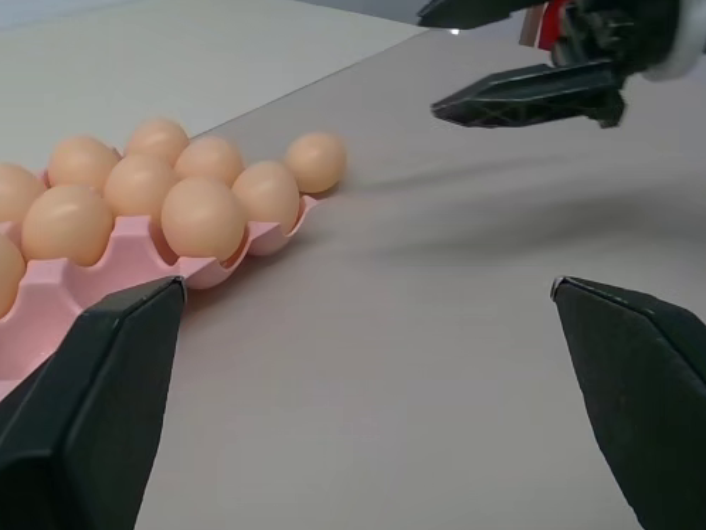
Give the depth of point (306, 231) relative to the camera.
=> about 12.9 inches
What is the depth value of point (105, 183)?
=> about 11.0 inches
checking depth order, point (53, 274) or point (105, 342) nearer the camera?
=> point (105, 342)
